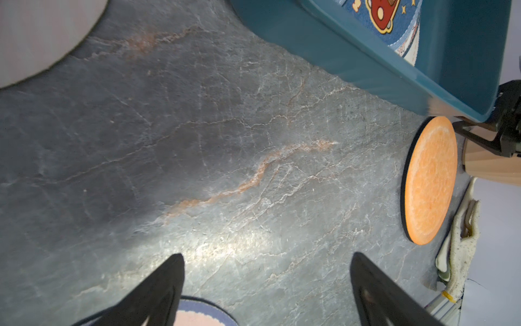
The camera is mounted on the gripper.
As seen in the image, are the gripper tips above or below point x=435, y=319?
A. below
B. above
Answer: B. above
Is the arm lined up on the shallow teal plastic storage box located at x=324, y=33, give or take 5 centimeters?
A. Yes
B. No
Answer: B. No
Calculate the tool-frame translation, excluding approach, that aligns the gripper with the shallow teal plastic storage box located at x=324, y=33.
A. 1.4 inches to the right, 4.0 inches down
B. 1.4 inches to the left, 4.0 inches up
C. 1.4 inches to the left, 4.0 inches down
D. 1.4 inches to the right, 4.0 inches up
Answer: D. 1.4 inches to the right, 4.0 inches up
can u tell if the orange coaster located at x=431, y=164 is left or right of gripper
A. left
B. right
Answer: B. right
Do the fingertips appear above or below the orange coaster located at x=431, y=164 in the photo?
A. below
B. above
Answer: A. below
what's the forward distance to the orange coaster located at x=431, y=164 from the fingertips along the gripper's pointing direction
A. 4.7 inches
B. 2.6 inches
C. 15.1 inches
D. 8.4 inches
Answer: D. 8.4 inches
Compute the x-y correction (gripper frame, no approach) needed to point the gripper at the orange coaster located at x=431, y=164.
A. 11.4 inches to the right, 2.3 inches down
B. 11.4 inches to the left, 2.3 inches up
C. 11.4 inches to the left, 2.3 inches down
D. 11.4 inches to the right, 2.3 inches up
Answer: A. 11.4 inches to the right, 2.3 inches down
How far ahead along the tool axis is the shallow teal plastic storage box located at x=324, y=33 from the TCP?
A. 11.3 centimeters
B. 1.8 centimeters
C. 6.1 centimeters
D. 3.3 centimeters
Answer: C. 6.1 centimeters
